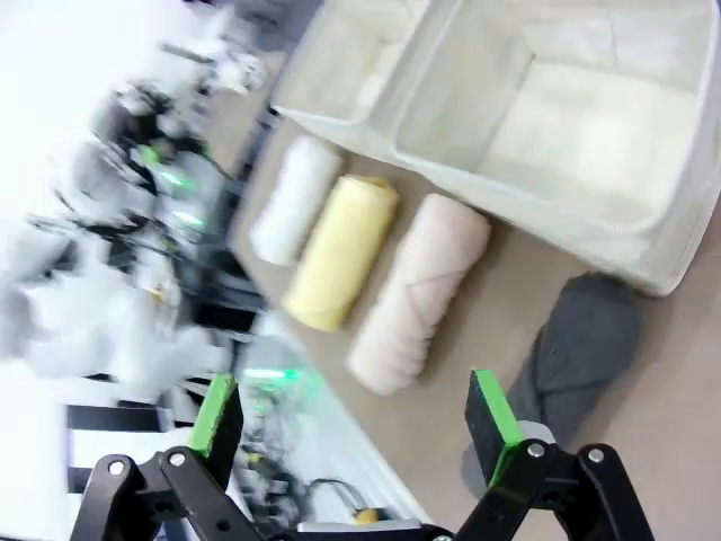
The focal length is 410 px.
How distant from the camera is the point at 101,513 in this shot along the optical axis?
0.069 m

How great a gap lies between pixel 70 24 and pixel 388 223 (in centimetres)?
467.9

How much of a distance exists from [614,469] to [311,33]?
0.692 meters

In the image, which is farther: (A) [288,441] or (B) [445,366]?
(A) [288,441]

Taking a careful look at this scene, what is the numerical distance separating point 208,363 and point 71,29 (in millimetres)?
4434

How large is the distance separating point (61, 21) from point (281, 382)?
15.018 ft

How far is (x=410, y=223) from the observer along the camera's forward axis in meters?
0.524

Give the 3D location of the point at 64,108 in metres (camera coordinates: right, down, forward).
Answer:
(-3.148, -1.802, 3.254)

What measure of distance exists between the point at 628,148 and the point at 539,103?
12.4 cm

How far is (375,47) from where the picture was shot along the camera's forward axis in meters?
0.633

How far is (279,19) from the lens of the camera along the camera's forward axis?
361.0 centimetres

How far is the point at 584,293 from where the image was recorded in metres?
0.266

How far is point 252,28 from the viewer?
3.811 m

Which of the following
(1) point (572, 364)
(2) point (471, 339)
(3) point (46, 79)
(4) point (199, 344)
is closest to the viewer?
(1) point (572, 364)

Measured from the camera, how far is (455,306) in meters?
0.442

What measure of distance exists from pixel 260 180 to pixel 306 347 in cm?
48.6

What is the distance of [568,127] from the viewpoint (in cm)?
36.8

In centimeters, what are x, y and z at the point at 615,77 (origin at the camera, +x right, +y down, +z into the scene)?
(26.4, -20.9, 33.0)

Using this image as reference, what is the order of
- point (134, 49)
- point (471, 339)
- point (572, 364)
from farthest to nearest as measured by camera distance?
1. point (134, 49)
2. point (471, 339)
3. point (572, 364)

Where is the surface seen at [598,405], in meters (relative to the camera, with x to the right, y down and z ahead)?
(0.202, 0.108, 0.296)

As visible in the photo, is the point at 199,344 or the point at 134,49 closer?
the point at 199,344

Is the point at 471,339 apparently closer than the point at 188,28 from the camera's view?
Yes

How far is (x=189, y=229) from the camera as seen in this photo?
5.886 ft
